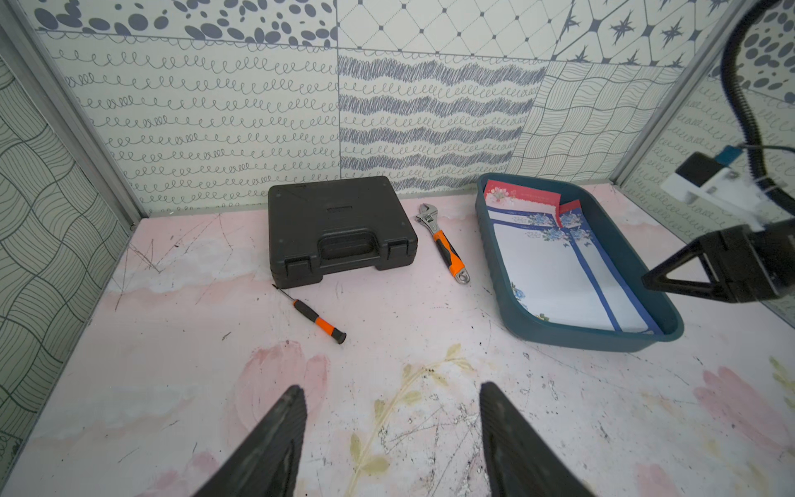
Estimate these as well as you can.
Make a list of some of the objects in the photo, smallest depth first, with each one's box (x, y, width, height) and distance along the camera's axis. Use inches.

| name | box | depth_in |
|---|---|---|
| orange black screwdriver | [272, 284, 75, 60] | 14.9 |
| teal plastic bin | [476, 173, 208, 179] | 15.2 |
| black plastic tool case | [268, 176, 149, 112] | 17.3 |
| adjustable wrench | [415, 203, 55, 81] | 22.7 |

